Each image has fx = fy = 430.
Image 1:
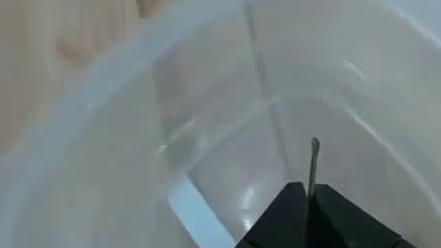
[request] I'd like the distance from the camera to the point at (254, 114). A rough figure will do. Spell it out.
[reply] One hundred seventy-six millimetres
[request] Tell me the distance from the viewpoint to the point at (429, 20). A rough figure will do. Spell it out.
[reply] One hundred sixty-eight millimetres
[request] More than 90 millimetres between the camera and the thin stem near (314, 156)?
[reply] Yes
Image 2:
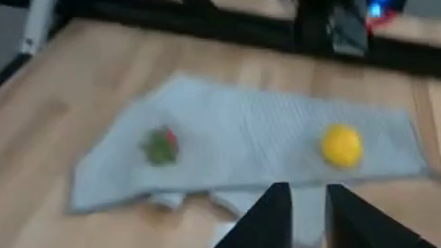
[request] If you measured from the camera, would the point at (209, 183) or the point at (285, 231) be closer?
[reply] The point at (285, 231)
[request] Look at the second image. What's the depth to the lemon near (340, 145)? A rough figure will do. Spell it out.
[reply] Four hundred fifty-seven millimetres
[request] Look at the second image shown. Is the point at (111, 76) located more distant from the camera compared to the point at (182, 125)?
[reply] Yes
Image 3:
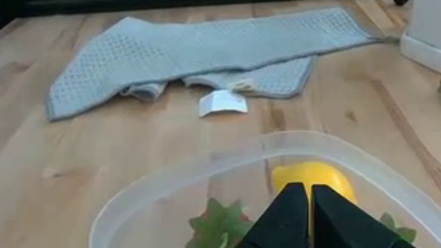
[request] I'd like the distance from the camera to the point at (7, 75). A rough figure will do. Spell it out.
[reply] Five hundred thirty-five millimetres
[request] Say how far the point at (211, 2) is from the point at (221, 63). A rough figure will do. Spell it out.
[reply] Two hundred fifty-six millimetres
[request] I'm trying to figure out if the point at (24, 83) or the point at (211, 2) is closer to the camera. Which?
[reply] The point at (24, 83)
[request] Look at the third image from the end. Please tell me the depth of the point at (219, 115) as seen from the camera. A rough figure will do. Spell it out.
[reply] One hundred seventy-nine millimetres
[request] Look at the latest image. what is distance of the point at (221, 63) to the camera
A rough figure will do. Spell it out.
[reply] Four hundred ninety millimetres
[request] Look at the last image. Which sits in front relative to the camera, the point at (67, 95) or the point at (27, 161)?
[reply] The point at (27, 161)
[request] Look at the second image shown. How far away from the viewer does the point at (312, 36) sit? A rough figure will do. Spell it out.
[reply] Six hundred twenty-one millimetres
